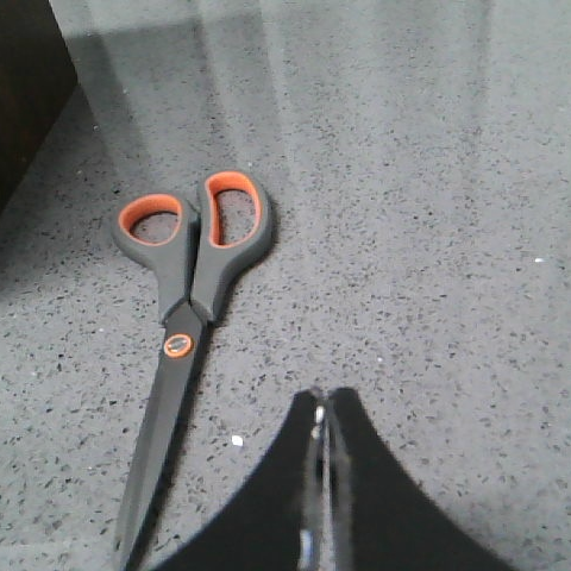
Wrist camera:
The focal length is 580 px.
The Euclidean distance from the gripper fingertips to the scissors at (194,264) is 163 mm.
